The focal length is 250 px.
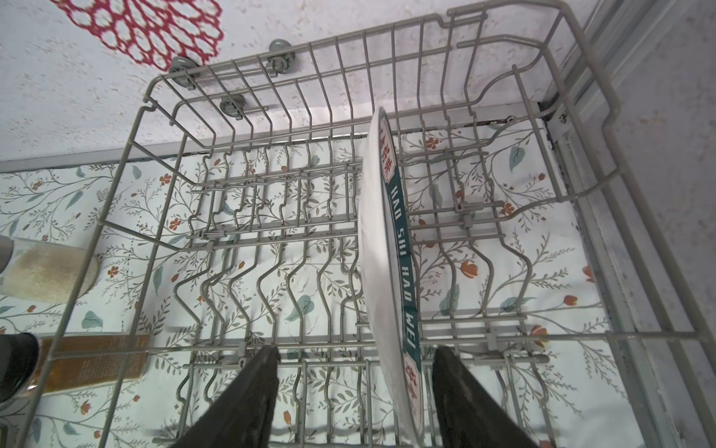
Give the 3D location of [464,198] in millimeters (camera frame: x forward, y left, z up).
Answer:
(268, -117, 19)

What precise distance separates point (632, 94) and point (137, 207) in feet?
1.954

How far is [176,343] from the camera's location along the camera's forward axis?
26.8 cm

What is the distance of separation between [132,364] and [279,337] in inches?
5.77

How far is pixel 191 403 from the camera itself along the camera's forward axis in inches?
9.57

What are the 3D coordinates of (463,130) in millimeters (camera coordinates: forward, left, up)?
(297, -129, 97)

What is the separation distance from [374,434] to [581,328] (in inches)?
7.63

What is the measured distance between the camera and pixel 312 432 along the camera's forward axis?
216mm

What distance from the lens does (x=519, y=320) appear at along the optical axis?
0.217 meters

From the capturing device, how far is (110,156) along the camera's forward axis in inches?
16.09

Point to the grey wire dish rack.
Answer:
(248, 77)

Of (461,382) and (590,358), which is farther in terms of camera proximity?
(590,358)

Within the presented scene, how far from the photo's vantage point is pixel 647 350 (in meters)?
0.195

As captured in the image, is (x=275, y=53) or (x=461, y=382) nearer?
(x=461, y=382)

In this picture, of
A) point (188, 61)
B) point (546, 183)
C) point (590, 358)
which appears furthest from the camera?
point (188, 61)

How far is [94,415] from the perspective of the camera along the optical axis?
10.06 inches

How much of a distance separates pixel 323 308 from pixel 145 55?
13.61 inches

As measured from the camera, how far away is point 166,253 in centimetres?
31.2
